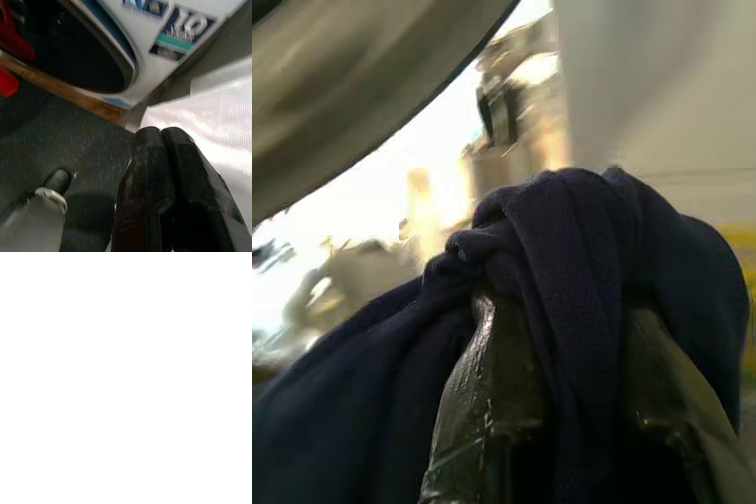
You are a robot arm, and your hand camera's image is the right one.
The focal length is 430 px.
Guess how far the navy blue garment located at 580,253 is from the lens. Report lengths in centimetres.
7.0 centimetres
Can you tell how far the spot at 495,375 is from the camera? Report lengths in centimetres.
6.2 centimetres
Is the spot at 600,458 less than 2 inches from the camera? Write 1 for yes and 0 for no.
0
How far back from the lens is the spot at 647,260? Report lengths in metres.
0.082 metres
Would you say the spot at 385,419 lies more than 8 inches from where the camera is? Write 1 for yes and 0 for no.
0
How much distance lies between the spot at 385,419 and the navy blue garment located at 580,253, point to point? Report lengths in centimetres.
5.9 centimetres
